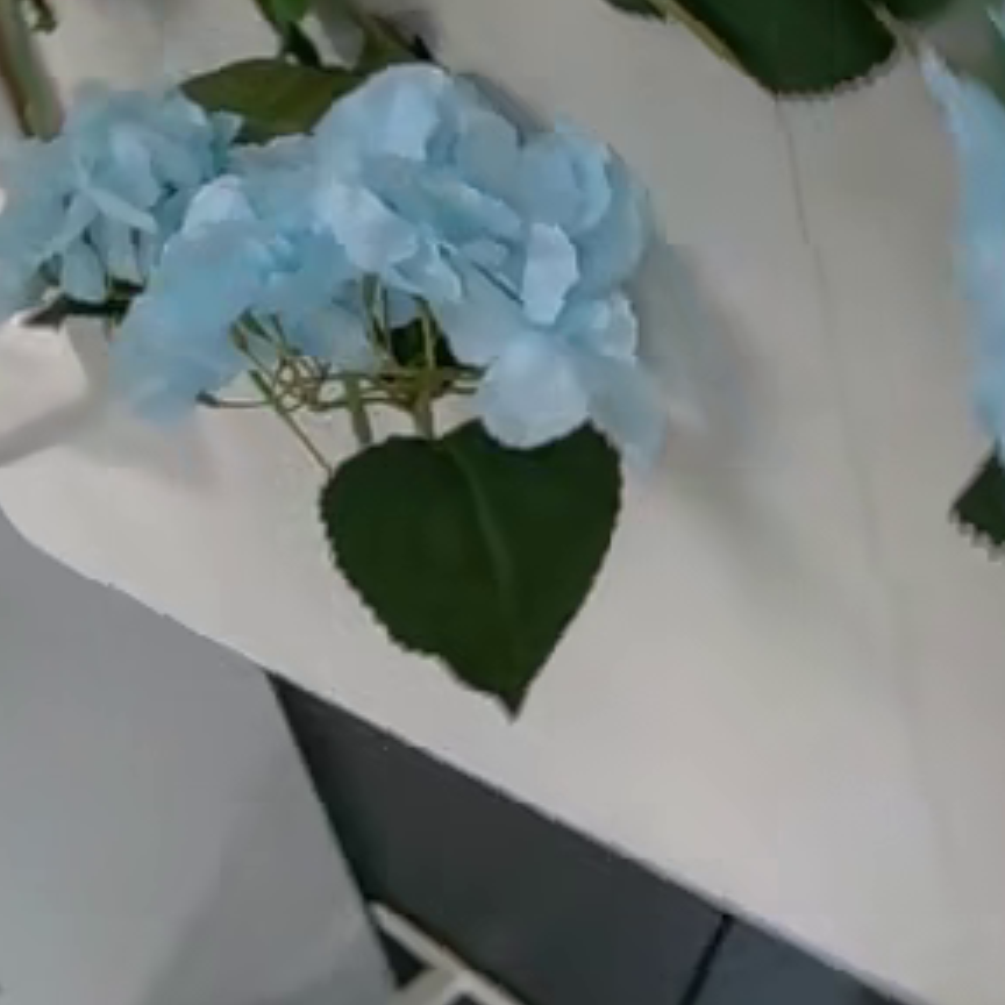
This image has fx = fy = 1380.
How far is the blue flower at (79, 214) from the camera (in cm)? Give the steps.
Real size ≈ 10.3 cm
Edges: (13, 315), (157, 96)
Apparent size = √((157 - 13)² + (315 - 96)²) = 262 px
Distance from the camera = focal length · real size / apparent size = 1380 · 10.3 / 262 = 54.3 cm
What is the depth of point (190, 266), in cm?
39.4
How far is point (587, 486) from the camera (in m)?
0.396
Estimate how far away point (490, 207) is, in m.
0.382
